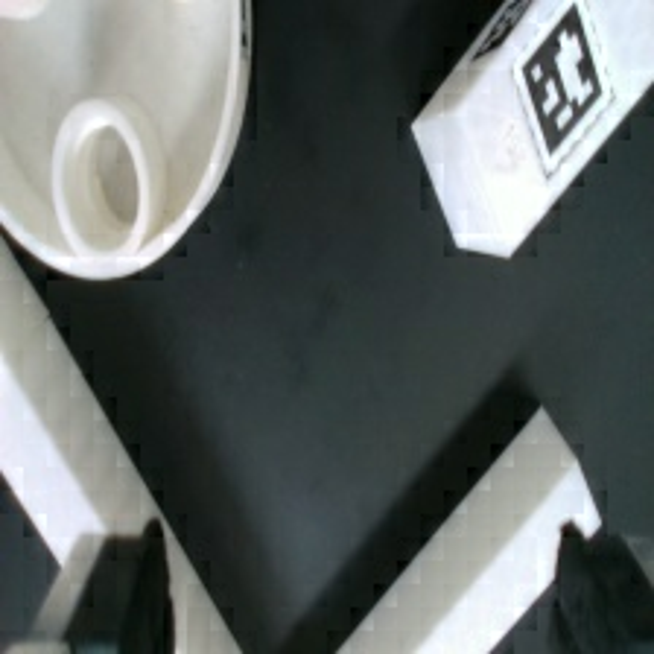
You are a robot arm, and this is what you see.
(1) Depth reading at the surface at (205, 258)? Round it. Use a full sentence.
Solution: The range from the camera to the surface at (205, 258) is 0.19 metres.
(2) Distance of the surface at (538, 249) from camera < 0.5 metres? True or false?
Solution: True.
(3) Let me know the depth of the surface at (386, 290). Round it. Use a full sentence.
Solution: The image puts the surface at (386, 290) at a depth of 0.20 metres.
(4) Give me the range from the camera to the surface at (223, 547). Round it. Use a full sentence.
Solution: The camera is separated from the surface at (223, 547) by 0.21 metres.
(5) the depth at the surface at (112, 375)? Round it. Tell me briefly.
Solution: The surface at (112, 375) is at a depth of 0.20 metres.
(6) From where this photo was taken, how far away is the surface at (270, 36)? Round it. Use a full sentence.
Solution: The estimated depth of the surface at (270, 36) from the camera is 0.18 metres.
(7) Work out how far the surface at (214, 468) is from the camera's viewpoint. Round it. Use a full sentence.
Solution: The distance from the camera to the surface at (214, 468) is 0.21 metres.
